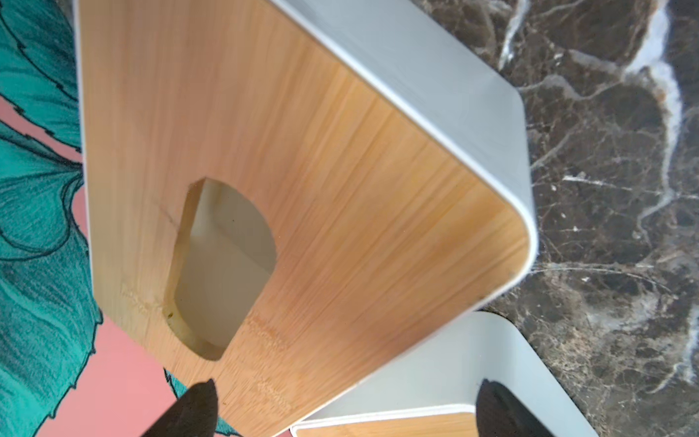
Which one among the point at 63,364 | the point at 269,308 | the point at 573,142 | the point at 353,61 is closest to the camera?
the point at 353,61

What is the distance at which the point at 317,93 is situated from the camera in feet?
0.226

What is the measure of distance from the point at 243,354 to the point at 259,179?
0.087 meters

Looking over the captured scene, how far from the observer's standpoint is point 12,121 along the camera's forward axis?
22.6cm

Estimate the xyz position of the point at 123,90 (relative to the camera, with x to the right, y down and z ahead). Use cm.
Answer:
(-6.5, -3.4, 9.3)

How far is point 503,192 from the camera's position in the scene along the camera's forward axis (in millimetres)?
65

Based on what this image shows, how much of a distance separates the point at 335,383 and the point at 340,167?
0.082 meters

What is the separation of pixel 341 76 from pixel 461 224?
3.8cm

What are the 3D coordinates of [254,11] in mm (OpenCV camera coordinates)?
(-19, -39, 65)

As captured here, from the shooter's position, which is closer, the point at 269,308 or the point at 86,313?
the point at 269,308

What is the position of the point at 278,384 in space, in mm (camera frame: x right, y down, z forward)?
(-30, 66, 143)

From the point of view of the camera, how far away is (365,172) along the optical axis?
2.91 inches

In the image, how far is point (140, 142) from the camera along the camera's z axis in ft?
0.333

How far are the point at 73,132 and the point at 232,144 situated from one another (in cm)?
25.8

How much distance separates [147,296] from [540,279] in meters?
0.197

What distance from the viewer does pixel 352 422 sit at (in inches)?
8.26

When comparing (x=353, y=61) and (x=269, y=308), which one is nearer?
(x=353, y=61)

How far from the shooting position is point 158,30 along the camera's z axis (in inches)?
3.04

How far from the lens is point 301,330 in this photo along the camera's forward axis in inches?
4.55

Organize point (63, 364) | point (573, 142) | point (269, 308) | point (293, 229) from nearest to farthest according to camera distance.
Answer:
point (293, 229) < point (269, 308) < point (573, 142) < point (63, 364)

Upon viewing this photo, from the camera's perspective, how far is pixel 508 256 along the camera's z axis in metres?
0.071

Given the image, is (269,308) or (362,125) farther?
(269,308)

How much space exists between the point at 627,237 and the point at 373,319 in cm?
12.9
